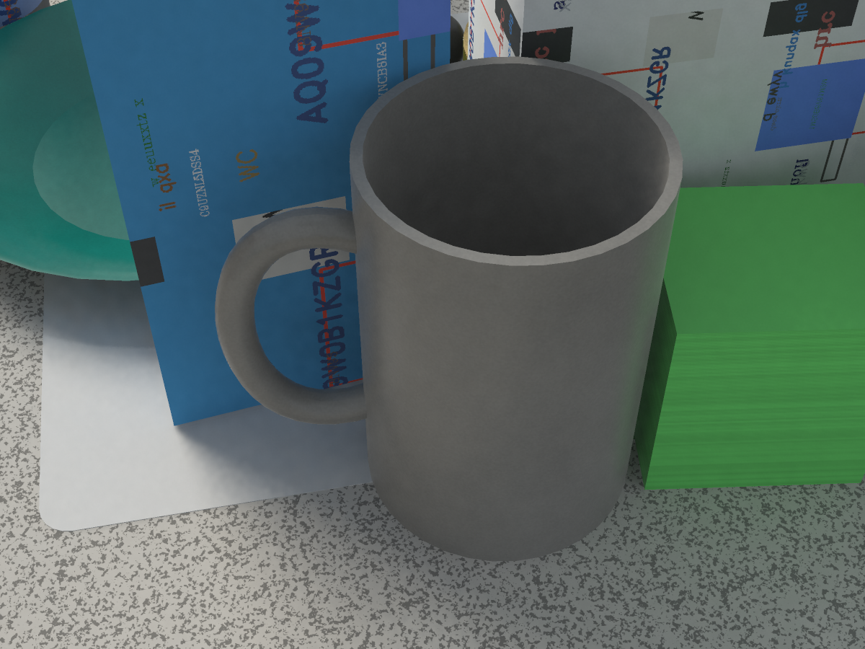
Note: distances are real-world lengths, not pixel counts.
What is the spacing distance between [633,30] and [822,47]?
0.185 feet

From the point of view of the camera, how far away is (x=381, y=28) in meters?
0.296

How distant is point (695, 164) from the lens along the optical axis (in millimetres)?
354

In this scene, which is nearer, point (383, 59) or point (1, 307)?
point (383, 59)

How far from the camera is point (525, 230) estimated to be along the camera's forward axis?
349 millimetres

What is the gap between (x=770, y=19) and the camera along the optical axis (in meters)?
0.322

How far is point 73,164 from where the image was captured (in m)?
0.452

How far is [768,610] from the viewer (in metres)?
0.329

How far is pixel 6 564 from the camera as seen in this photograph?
339 mm

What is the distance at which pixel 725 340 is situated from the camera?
1.020 ft

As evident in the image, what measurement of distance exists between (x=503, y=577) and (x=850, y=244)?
0.130 metres

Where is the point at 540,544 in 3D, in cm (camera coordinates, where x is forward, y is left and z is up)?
(33.5, -3.0, -6.0)

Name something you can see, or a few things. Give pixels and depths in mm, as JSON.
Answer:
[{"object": "block", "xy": [758, 341], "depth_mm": 312}]

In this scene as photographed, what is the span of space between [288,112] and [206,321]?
0.234ft

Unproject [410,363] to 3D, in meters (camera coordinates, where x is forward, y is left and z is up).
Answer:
(0.294, 0.005, -0.009)

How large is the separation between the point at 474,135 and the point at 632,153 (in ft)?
0.141

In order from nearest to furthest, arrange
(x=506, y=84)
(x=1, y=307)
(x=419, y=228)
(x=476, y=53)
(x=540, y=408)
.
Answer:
1. (x=540, y=408)
2. (x=506, y=84)
3. (x=419, y=228)
4. (x=476, y=53)
5. (x=1, y=307)

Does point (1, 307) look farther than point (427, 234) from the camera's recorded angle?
Yes
